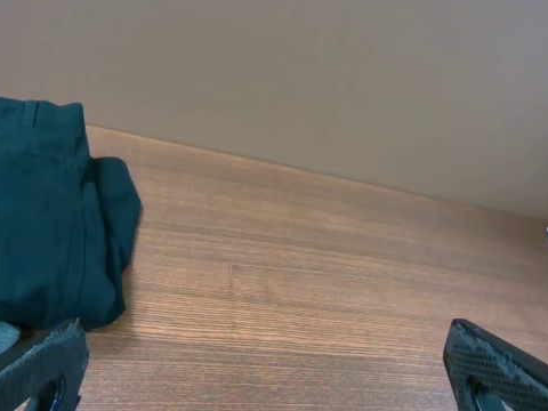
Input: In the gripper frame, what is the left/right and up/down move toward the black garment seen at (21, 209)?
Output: left 17.5cm / down 4.4cm
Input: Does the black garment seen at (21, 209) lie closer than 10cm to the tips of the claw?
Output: no
